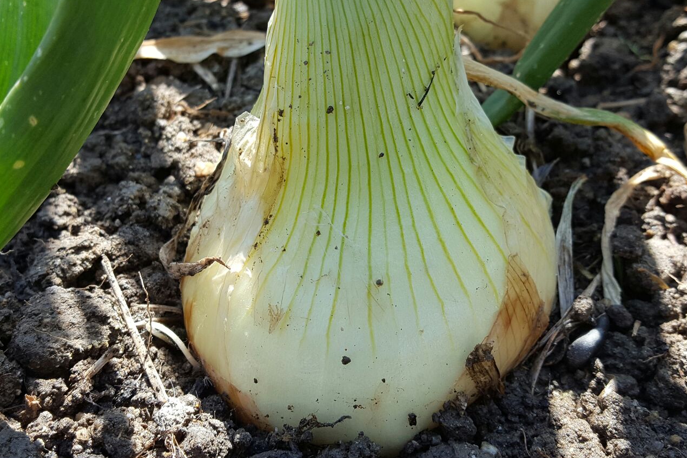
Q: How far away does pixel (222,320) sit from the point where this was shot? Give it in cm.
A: 26.8
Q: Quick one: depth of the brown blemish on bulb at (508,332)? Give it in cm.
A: 26.7
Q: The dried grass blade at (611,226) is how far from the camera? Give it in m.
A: 0.310
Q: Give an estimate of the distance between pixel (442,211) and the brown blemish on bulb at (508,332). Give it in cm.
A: 3.2
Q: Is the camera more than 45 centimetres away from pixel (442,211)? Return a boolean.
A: False
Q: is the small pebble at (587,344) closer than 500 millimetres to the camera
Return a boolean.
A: True
